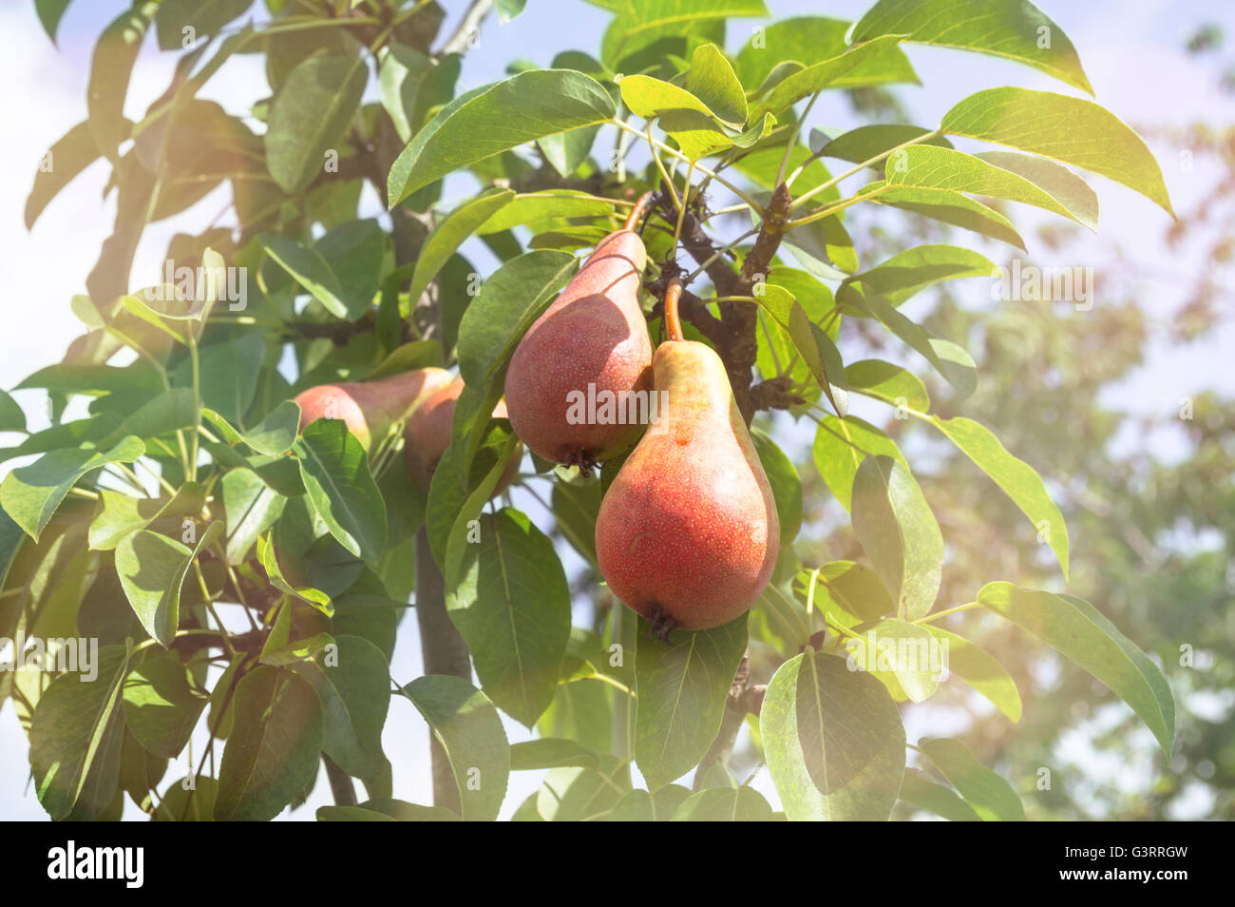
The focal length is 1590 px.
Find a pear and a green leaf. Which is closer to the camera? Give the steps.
Pear: at (691, 504), depth ≈ 50.1 cm
Green leaf: at (485, 372), depth ≈ 58.2 cm
Depths: 50.1 < 58.2
Answer: pear
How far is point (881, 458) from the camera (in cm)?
63.0
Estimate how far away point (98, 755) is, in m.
0.599
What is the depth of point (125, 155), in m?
0.772
